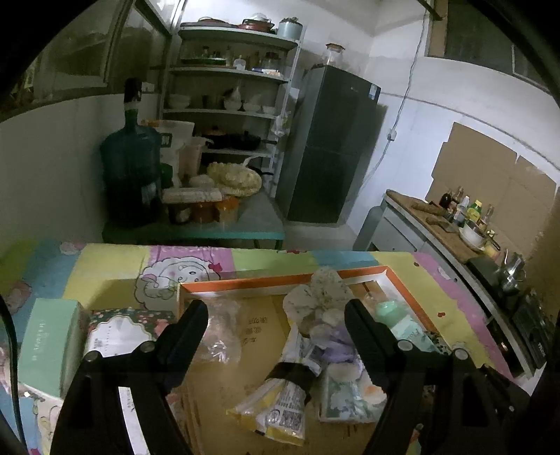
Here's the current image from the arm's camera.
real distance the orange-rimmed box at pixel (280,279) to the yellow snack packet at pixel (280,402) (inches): 5.4
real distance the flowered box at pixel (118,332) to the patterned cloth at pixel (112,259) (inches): 6.9
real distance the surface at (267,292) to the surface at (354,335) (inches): 6.3
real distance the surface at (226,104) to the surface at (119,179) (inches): 45.3
